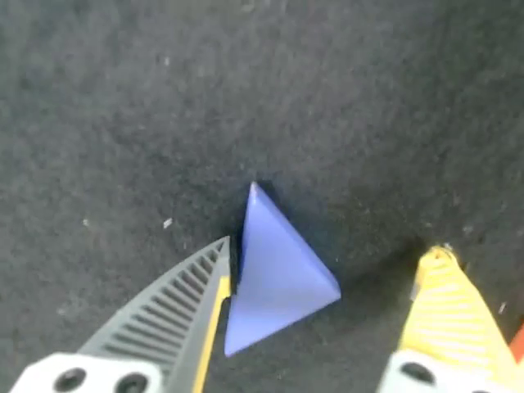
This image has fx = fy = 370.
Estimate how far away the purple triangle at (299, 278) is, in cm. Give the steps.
True size ~ 3.1 cm
Edges: (240, 269), (337, 285)
Apparent size = sqrt((337 - 240)**2 + (285 - 269)**2) = 98 px
Depth = focal length * true size / apparent size = 370 * 3.1 / 98 = 11.7 cm
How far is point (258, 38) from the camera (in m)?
0.085
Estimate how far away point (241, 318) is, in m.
0.122
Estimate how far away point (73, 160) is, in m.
0.100
